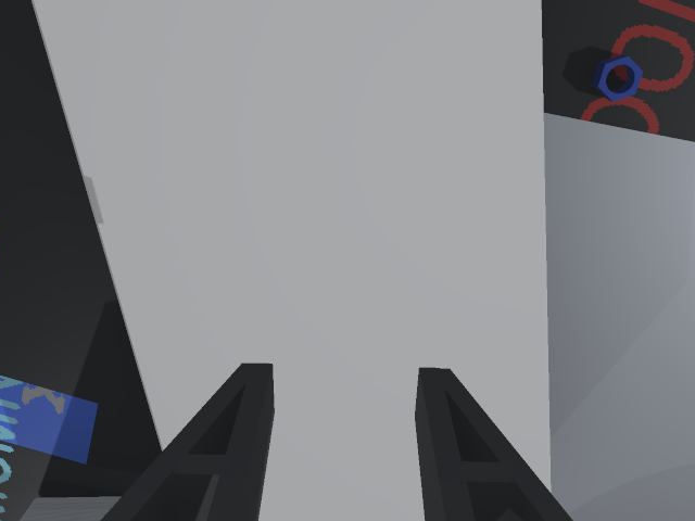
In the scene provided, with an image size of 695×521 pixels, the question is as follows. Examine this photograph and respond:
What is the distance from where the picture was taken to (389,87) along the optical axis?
0.400 ft

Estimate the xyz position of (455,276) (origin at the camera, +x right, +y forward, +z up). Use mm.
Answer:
(23, 136, -3)

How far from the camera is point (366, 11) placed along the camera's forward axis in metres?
0.117

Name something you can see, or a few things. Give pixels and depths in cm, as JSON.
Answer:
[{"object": "nut", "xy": [629, 84], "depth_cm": 16.1}, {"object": "box", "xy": [320, 219], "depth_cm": 13.3}]

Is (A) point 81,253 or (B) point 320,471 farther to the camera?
(A) point 81,253

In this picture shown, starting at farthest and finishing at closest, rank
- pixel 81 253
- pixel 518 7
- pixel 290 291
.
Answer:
pixel 81 253 > pixel 290 291 > pixel 518 7

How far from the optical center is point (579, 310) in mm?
187

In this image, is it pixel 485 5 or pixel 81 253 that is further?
pixel 81 253

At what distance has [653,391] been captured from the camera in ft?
0.642

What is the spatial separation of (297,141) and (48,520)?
0.165 meters

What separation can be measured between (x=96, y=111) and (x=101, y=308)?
8.6cm

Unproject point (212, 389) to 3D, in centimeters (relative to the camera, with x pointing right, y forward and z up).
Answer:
(-3.2, 14.9, -3.0)

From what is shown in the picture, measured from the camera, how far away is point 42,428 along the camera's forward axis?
0.213m

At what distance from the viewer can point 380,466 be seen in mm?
155

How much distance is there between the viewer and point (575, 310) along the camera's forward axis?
18.7cm

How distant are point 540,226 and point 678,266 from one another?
0.074m

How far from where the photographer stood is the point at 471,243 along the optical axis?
0.133 metres

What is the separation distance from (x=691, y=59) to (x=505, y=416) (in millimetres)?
101
